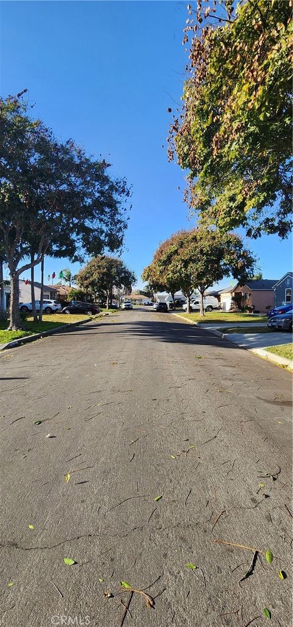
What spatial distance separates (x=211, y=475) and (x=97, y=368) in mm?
5053

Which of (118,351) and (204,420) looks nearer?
(204,420)

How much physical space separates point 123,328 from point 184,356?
10634 mm

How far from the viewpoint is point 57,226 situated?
18.1 meters

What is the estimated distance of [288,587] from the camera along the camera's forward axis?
197 cm

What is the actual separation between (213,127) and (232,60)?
5.85 ft

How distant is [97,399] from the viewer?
214 inches

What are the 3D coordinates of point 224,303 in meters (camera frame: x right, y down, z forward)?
(13.07, -1.74, 56.91)

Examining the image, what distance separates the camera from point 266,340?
13883 mm

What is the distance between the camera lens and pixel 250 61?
18.2 feet

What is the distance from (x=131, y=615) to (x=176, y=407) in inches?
130

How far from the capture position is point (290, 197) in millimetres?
11992

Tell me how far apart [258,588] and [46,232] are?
18.3 meters

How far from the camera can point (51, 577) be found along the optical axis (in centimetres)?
202

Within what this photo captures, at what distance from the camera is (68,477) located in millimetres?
3135

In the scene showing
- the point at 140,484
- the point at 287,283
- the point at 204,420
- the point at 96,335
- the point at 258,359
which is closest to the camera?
the point at 140,484

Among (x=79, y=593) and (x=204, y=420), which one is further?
(x=204, y=420)

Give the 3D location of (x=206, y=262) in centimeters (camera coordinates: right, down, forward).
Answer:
(503, -429, 2836)

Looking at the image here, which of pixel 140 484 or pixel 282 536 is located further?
pixel 140 484

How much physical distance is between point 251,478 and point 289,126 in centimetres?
690

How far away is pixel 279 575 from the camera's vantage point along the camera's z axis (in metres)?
2.05

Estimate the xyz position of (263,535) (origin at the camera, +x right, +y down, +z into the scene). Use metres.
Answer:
(0.83, 1.58, 2.40)

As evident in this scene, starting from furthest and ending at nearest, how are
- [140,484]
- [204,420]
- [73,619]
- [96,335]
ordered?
[96,335] > [204,420] > [140,484] > [73,619]
